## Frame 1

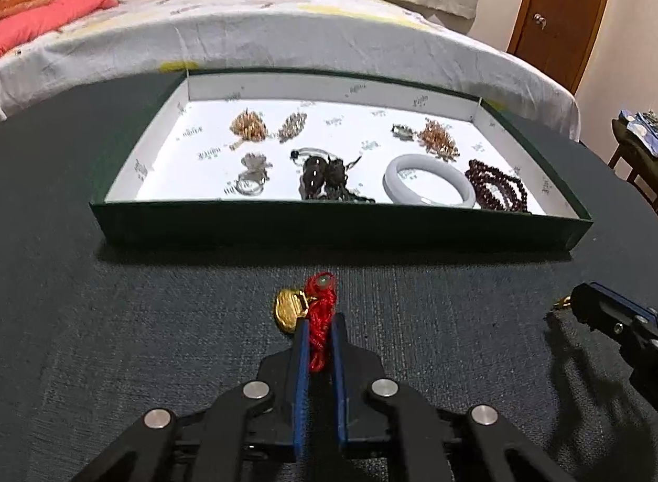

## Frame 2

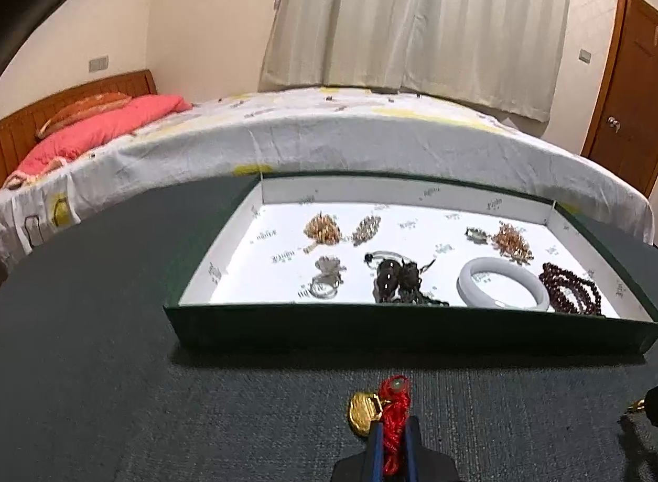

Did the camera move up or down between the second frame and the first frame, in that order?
Down.
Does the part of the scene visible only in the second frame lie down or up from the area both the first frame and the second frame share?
Up.
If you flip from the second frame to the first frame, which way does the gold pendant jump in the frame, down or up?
Up.
